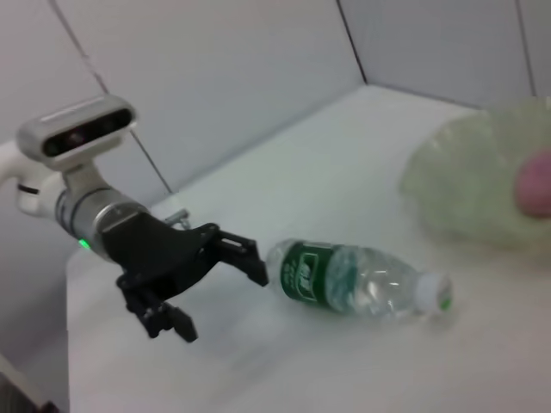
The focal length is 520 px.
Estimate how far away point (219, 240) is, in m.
0.428
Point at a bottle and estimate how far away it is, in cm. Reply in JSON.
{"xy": [352, 279], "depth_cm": 44.3}
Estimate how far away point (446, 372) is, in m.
0.387
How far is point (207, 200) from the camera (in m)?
0.817
